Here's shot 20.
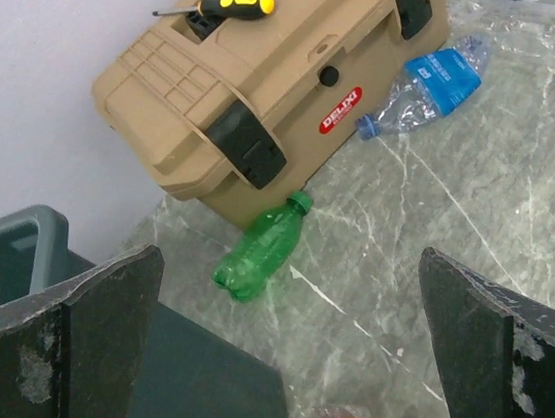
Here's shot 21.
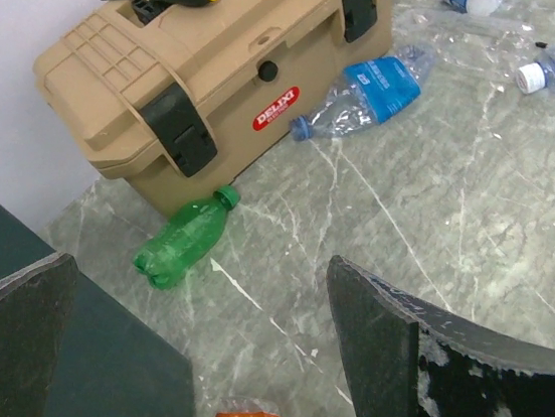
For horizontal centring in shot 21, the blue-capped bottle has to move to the left.
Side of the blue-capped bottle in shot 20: right.
